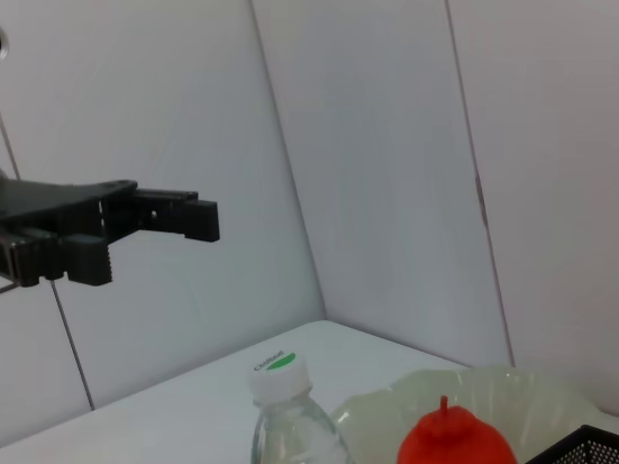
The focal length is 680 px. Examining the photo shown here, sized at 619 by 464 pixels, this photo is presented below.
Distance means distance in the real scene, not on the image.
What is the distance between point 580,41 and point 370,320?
19.34 inches

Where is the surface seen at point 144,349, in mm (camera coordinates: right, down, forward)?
(-215, 154, 899)

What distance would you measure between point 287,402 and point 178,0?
0.658 m

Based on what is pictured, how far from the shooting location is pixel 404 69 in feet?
2.188

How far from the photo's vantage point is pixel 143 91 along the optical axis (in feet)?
2.835

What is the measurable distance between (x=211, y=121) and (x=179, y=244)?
0.551 feet

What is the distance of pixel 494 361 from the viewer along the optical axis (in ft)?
2.240

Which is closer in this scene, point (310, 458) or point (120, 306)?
point (310, 458)

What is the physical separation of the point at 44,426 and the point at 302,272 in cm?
38.8

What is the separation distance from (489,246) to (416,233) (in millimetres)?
113

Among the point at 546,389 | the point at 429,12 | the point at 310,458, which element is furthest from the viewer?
the point at 429,12

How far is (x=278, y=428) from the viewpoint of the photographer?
14.22 inches

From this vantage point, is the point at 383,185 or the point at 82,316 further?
the point at 82,316

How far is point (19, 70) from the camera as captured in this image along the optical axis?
0.799m

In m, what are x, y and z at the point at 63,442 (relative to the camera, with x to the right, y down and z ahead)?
(-0.277, 0.237, 0.785)

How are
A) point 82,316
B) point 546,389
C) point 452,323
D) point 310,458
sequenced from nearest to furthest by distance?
1. point 310,458
2. point 546,389
3. point 452,323
4. point 82,316

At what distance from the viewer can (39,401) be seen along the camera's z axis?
84.5 centimetres

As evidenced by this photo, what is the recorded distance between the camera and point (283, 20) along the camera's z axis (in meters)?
0.851

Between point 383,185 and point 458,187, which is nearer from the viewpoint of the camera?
point 458,187

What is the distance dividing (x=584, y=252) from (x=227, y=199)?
0.515 m

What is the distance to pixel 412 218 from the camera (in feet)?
2.399

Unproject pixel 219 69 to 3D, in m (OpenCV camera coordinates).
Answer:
(-0.118, -0.215, 0.906)

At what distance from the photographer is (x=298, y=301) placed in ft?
3.266
